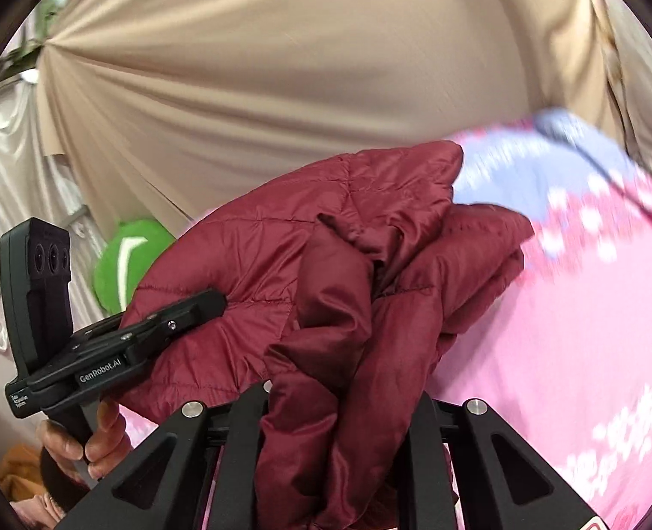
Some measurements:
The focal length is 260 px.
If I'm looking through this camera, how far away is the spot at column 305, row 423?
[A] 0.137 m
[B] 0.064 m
B
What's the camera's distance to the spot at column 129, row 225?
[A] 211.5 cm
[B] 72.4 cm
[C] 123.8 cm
B
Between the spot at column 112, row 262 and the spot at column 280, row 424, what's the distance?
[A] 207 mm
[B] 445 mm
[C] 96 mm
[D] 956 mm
D
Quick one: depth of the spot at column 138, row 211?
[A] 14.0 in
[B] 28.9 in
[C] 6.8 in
B
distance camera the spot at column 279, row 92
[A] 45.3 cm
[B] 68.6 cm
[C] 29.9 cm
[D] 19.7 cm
A
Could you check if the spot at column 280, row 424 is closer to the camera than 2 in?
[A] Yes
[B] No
B
